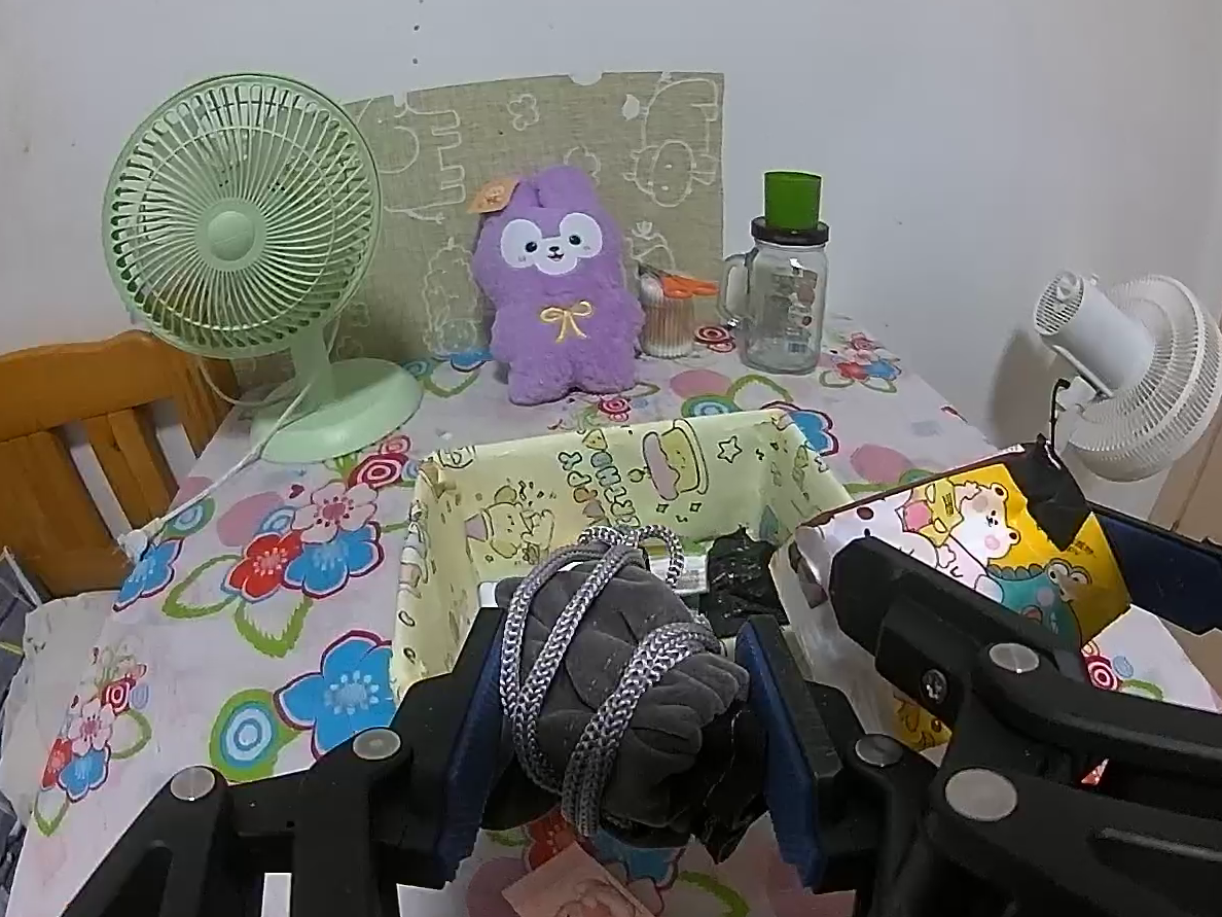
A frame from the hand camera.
Q1. Once the picture is rotated 180 degrees, which would have the smaller top-origin y pixel value, the green desk fan or the packet at (x=995, y=547)?
[A] the green desk fan [B] the packet
A1. [B] the packet

Q2. Adding atmospheric haze in post, where far objects fade toward gray, which of the packet at (x=995, y=547) or the green lid would keep more of its original color?
[A] the green lid [B] the packet
A2. [B] the packet

Q3. If the purple plush toy were stacked directly on top of the green lid, which way would the purple plush toy have to shift sideways in the image: right or left?
[A] right [B] left
A3. [A] right

Q4. Suppose both were swapped for identical balls at the same spots. Which ball would appear larger, the packet at (x=995, y=547) or the green desk fan?
[A] the green desk fan [B] the packet
A4. [B] the packet

Q5. To focus on the purple plush toy instead of the green desk fan, should a photographer set the lens nearer or farther?
[A] farther [B] nearer
A5. [A] farther

